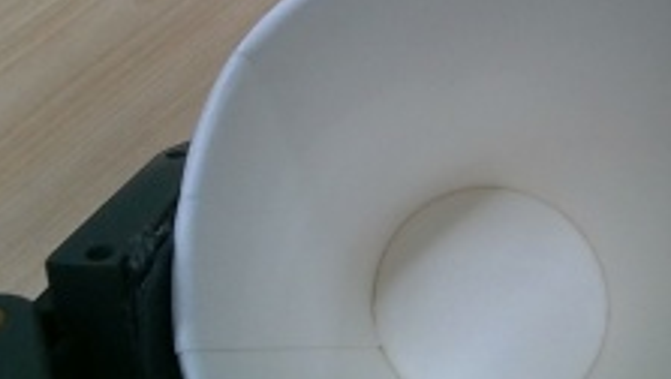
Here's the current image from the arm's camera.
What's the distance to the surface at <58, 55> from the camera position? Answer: It's roughly 19.3cm from the lens.
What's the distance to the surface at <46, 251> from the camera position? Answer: It's roughly 17.5cm from the lens.
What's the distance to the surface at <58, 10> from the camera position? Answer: It's roughly 19.7cm from the lens.
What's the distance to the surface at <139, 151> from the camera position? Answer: It's roughly 18.1cm from the lens.
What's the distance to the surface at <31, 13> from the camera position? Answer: It's roughly 19.8cm from the lens.
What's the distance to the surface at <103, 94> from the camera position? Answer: It's roughly 18.8cm from the lens.
